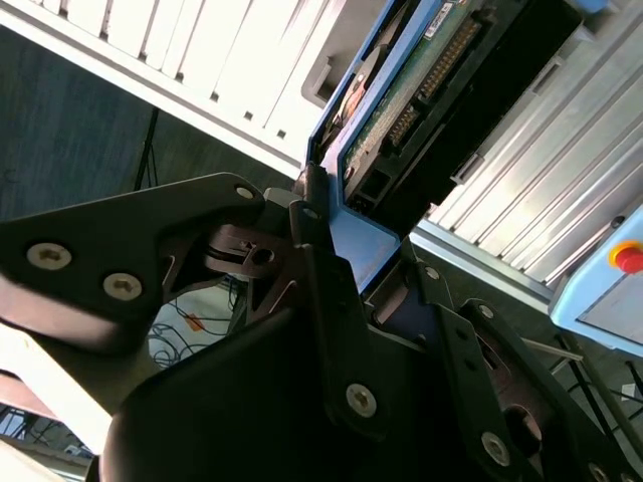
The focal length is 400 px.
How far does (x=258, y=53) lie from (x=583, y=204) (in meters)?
0.41

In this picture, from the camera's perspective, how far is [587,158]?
436mm

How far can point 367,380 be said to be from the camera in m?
0.07

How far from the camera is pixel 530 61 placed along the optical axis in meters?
0.10

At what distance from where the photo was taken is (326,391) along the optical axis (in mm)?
65

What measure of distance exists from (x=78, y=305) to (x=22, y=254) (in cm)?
1.4

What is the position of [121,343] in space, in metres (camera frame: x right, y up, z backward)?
(-0.034, -0.018, -0.067)

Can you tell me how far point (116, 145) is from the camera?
1.30 meters

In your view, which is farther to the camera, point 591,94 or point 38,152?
point 38,152

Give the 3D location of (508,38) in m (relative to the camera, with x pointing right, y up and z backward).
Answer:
(0.048, 0.051, -0.100)

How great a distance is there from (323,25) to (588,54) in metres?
0.26

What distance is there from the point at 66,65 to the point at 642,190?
55.77 inches

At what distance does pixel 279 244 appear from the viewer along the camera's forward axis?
0.11 meters

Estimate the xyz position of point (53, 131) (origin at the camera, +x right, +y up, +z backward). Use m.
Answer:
(-0.872, 0.353, -1.288)

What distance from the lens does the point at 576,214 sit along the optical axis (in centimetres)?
47.4

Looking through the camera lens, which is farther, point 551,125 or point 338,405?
point 551,125

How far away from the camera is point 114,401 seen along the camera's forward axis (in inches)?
2.48

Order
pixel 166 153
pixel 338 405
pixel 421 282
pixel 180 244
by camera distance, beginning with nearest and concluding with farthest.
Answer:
pixel 338 405, pixel 180 244, pixel 421 282, pixel 166 153

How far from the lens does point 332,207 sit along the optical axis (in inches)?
5.12

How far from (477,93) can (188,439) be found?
0.10m

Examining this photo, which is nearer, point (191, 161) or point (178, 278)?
point (178, 278)

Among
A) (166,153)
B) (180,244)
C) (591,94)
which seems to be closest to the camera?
(180,244)

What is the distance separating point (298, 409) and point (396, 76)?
0.11m
